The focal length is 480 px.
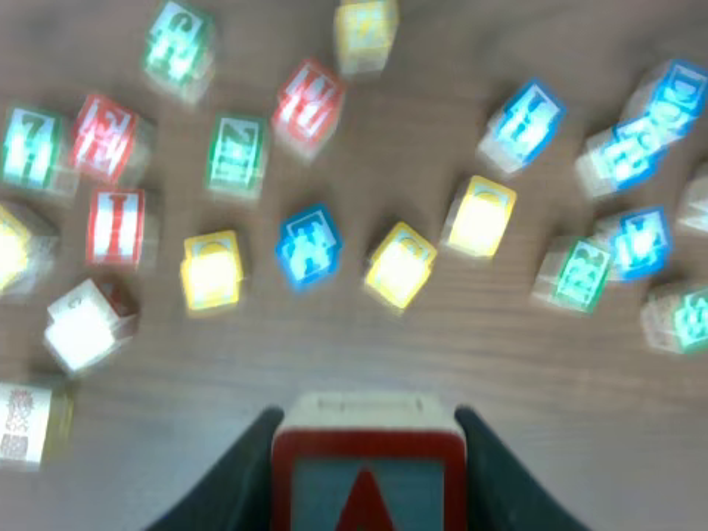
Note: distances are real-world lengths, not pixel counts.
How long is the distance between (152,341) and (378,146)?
0.191 m

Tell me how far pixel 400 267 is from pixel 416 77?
0.130m

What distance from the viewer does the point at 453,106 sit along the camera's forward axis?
12.48 inches

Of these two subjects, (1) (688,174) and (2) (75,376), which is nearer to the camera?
(2) (75,376)

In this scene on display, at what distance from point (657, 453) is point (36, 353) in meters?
0.418

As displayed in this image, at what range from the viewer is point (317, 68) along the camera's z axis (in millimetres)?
308

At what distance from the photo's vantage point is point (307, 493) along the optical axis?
72mm

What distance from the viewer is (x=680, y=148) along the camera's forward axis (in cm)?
32.7

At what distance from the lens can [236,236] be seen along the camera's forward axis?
307 millimetres

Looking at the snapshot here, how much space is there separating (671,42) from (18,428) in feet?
1.586

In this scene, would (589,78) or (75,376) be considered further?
(589,78)

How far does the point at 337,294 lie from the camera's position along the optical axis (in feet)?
1.026

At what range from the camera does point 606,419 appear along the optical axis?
32.5 cm

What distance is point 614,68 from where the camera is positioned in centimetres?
32.4

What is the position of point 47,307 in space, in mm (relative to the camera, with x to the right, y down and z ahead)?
(-192, 26, 301)

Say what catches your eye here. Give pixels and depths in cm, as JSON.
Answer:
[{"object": "red-framed block", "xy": [368, 471], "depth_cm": 7.1}]

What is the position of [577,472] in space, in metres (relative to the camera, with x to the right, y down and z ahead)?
(0.153, 0.142, 0.323)
